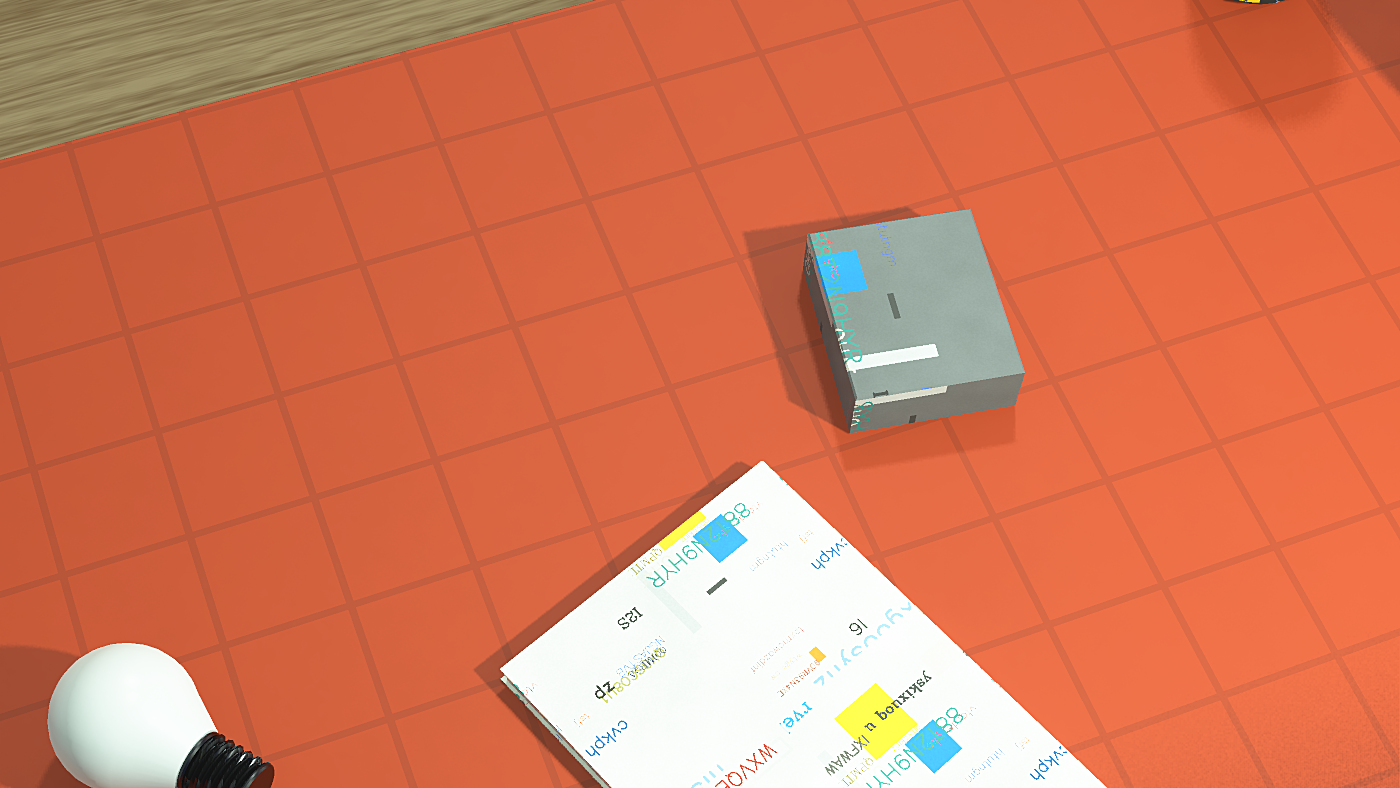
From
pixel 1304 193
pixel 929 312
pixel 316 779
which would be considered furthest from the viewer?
pixel 1304 193

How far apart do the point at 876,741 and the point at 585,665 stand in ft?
0.38

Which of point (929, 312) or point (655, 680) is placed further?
point (929, 312)

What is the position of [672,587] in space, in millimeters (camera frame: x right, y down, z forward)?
(-11, 76, 930)

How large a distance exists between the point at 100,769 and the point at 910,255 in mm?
387

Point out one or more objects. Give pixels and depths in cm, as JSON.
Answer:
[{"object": "bulb", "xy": [143, 726], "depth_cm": 85.0}]

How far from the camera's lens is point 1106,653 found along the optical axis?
93.4cm

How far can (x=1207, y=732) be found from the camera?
0.92 metres

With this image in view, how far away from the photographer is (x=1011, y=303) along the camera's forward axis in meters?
1.02

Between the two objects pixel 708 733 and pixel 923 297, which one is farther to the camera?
pixel 923 297

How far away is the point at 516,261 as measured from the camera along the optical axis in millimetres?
1019

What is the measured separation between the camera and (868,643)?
921 millimetres

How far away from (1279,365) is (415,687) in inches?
15.28

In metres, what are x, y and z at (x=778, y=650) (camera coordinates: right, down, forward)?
(0.030, 0.099, 0.918)

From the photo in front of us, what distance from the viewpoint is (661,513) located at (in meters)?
0.96

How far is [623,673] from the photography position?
35.85 inches

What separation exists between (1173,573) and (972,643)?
89mm

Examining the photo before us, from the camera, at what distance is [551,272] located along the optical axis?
3.336 feet
